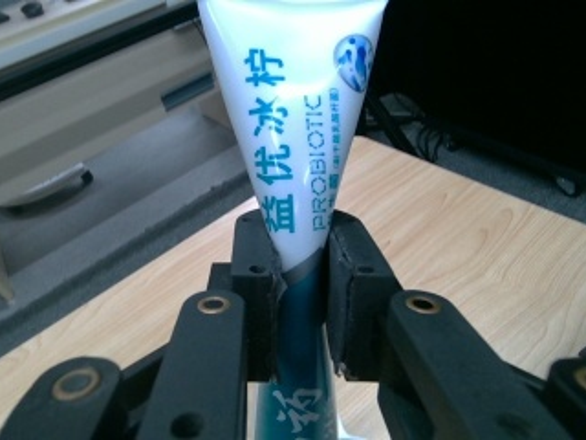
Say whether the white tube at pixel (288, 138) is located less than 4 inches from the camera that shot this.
yes

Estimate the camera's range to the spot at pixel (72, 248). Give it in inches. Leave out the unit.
57.2

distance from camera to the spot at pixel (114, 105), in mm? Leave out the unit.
1261

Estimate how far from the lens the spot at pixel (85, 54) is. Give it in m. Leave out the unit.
0.855

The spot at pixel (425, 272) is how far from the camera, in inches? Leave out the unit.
15.6

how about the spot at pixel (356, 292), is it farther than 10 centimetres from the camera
no

